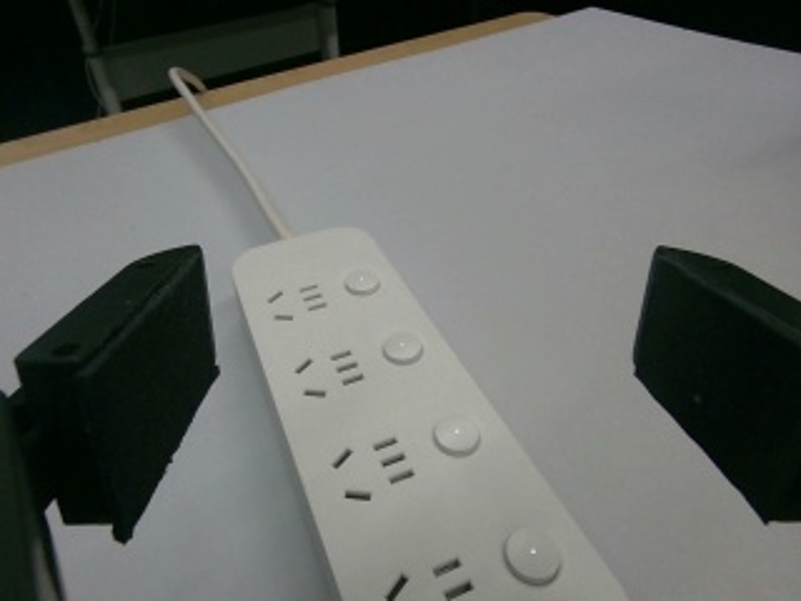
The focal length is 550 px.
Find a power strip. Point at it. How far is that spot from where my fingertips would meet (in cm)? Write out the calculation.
Where the fingertips would meet: pixel (412, 277), depth ≈ 10.8 cm
Power strip: pixel (444, 524), depth ≈ 15.3 cm
Ahead = object depth − fingertip depth = 15.3 − 10.8 = 4.5 cm
Right of the fingertips ≈ 1.1 cm
Down from the fingertips ≈ 6.8 cm
Distance = √(ahead² + right² + down²) = √(4.5² + 1.1² + 6.8²) = 8.2 cm
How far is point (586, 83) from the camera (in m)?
0.487
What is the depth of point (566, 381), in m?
0.229
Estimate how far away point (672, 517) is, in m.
0.183
